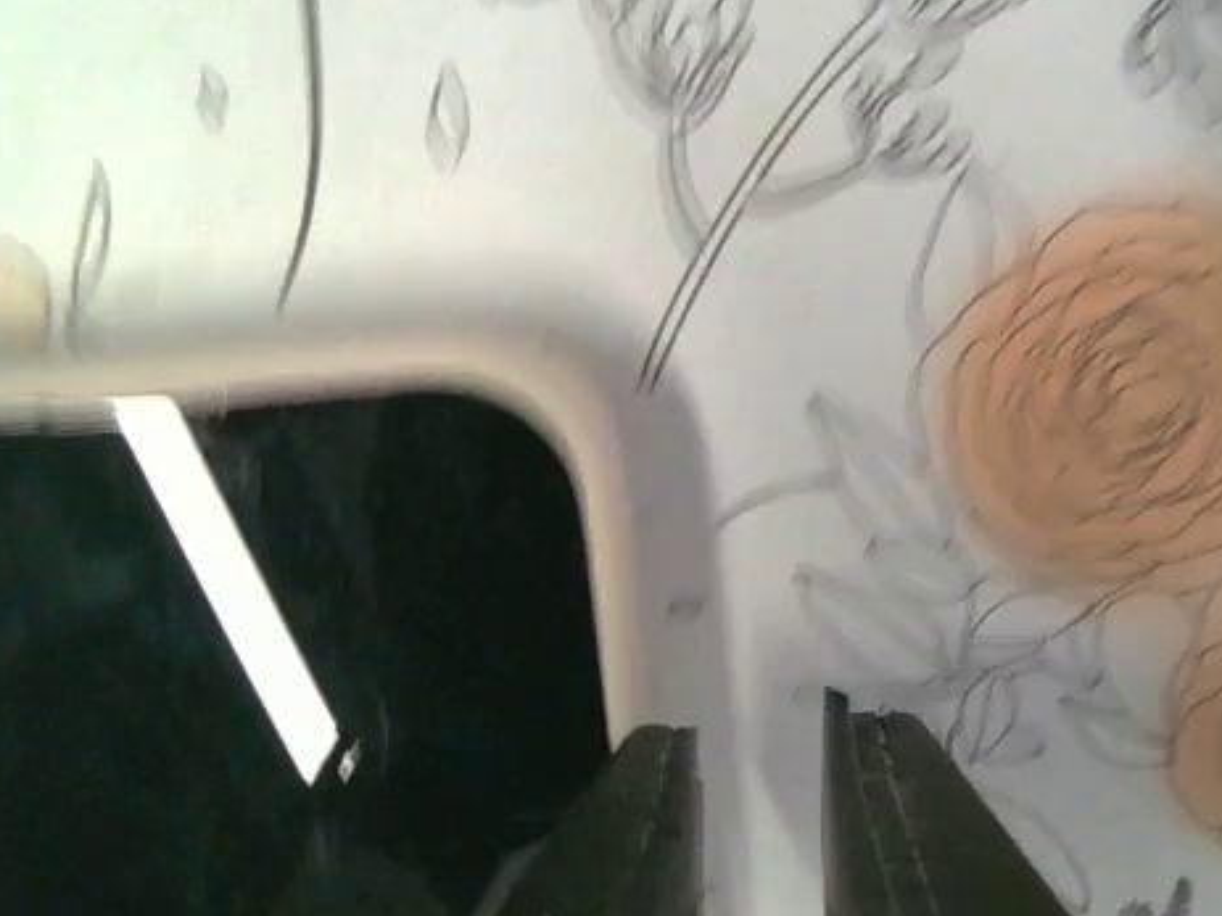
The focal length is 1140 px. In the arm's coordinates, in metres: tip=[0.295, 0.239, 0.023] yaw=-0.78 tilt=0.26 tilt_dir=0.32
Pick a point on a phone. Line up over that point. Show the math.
Phone: at (170, 621)
Going straight down, the gripper lands at: (766, 690)
Gap right in the picture ≈ -0.055 m
Gap up in the picture ≈ 0.012 m
Picture right, in the arm's axes = (cos(yaw), sin(yaw)) = (cos(-0.78), sin(-0.78)) = (0.711, -0.703)
Picture up, in the arm's axes = (-sin(yaw), cos(yaw)) = (0.703, 0.711)
Move = gap right * picture right + gap up * picture up = -0.055 * (0.711, -0.703) + 0.012 * (0.703, 0.711) = (-0.031, 0.047) m
New position = tip + move = (0.295, 0.239) + (-0.031, 0.047) = (0.264, 0.286) m
Length of the move = sqrt((-0.031)^2 + 0.047^2) = 0.056 m
Lined up already (within 0.02 m)? 0.056 >= 0.02, so no
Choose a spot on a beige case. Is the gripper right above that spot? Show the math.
Beige case: at (505, 370)
Going straight down, the gripper lands at: (766, 690)
Gap right in the picture ≈ -0.024 m
Gap up in the picture ≈ 0.033 m
Picture right, in the arm's axes = (cos(yaw), sin(yaw)) = (cos(-0.78), sin(-0.78)) = (0.711, -0.703)
Picture up, in the arm's axes = (-sin(yaw), cos(yaw)) = (0.703, 0.711)
Move = gap right * picture right + gap up * picture up = -0.024 * (0.711, -0.703) + 0.033 * (0.703, 0.711) = (0.006, 0.040) m
New position = tip + move = (0.295, 0.239) + (0.006, 0.040) = (0.301, 0.279) m
Length of the move = sqrt(0.006^2 + 0.040^2) = 0.040 m
Lined up (within 0.02 m)? 0.040 >= 0.02, so no
